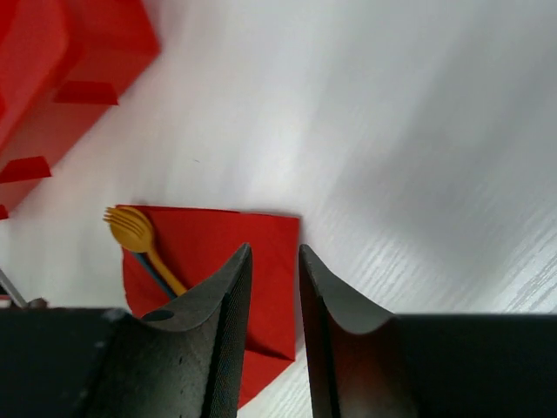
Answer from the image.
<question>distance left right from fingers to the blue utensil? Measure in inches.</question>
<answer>left 5 in</answer>
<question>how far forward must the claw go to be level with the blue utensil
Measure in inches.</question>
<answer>about 3 in</answer>
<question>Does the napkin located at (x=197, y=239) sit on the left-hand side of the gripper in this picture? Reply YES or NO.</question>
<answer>YES</answer>
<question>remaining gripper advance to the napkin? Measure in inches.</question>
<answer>about 3 in</answer>
